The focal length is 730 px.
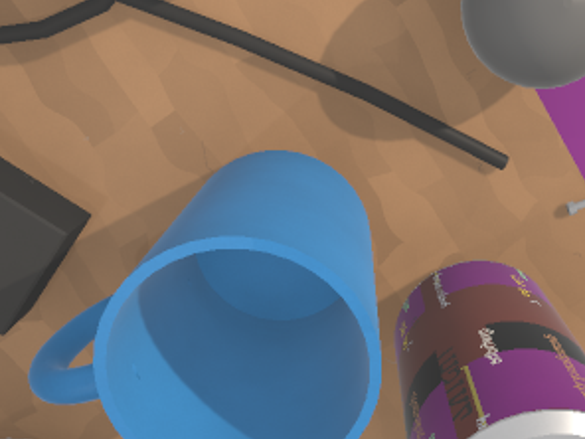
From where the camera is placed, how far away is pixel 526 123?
0.878 feet

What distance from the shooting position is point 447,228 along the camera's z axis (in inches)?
11.06

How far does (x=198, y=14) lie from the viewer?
0.263m

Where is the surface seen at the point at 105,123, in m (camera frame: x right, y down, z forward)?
(-0.067, -0.035, 0.281)

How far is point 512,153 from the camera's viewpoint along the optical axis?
27.1cm

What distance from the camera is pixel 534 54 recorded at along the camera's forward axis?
21.5 centimetres

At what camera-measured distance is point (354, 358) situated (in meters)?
0.219

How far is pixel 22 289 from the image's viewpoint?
27.1 centimetres

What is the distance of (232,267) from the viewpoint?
0.288 metres
